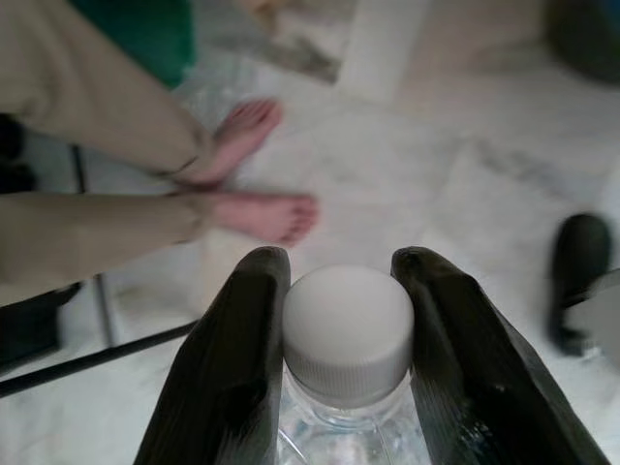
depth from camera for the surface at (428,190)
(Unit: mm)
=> 616 mm
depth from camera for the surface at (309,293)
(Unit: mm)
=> 83 mm
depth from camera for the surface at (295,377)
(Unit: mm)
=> 77 mm
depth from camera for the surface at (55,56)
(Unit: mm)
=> 334 mm
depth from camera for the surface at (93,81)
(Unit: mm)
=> 377 mm
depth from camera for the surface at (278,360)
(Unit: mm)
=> 74 mm
